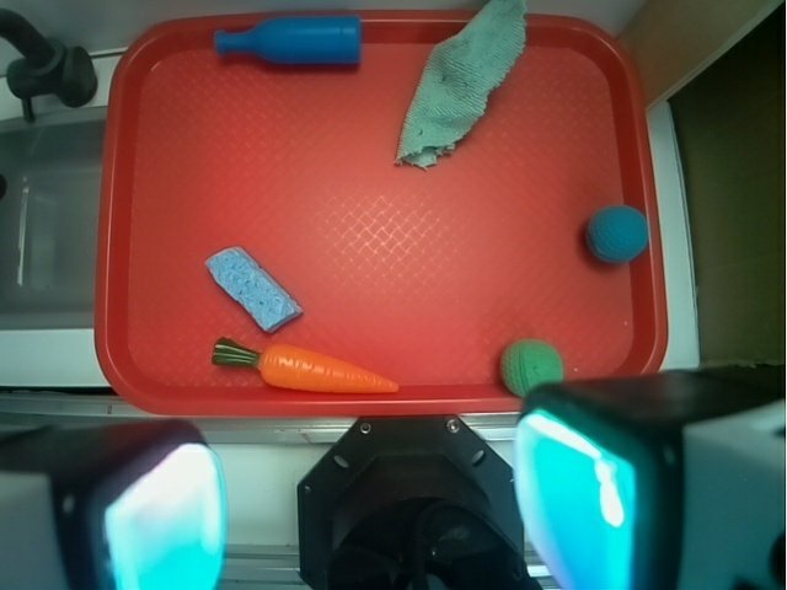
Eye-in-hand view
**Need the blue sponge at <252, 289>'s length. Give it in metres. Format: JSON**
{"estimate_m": 0.073}

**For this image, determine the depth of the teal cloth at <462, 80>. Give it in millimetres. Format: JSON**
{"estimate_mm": 293}

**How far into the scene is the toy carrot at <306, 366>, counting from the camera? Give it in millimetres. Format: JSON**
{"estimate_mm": 285}

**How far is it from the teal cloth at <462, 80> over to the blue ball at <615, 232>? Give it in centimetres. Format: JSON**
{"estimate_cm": 15.9}

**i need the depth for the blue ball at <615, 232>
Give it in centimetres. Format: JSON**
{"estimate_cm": 29.1}

